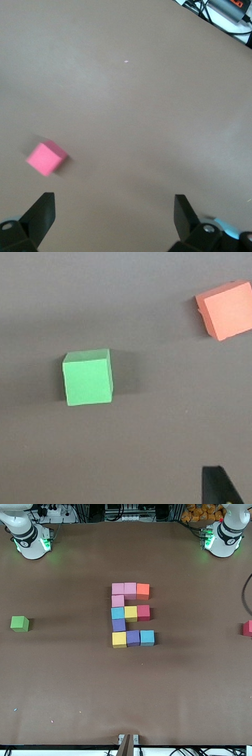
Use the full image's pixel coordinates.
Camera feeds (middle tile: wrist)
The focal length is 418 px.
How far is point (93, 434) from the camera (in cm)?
62.3
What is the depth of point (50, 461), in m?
0.631
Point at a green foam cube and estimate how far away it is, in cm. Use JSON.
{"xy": [86, 376], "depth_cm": 54.9}
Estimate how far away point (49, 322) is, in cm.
59.8
